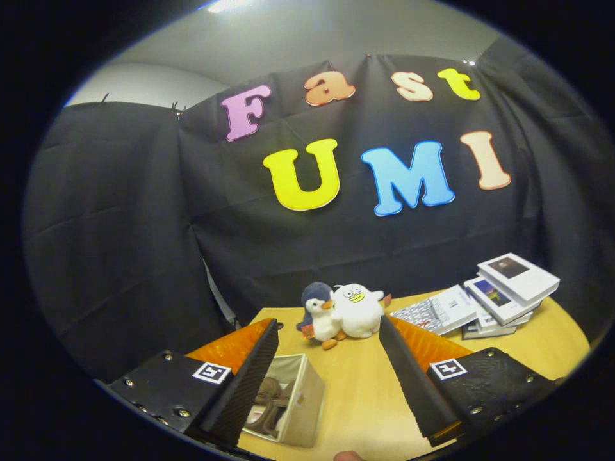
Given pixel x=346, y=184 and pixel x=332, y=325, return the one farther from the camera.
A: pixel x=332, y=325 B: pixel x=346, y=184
B
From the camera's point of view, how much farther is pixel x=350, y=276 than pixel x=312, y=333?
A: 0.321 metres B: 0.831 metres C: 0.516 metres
A
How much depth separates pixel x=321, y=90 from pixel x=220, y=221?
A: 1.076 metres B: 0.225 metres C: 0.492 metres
B
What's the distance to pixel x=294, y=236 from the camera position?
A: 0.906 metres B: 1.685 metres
A
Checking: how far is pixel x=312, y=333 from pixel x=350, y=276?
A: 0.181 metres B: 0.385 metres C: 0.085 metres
B
